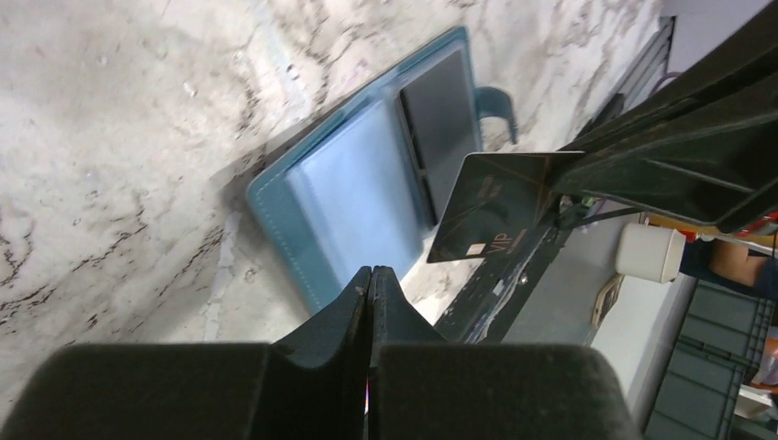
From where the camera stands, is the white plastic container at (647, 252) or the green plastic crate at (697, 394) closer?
The white plastic container

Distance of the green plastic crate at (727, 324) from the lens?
~2162 mm

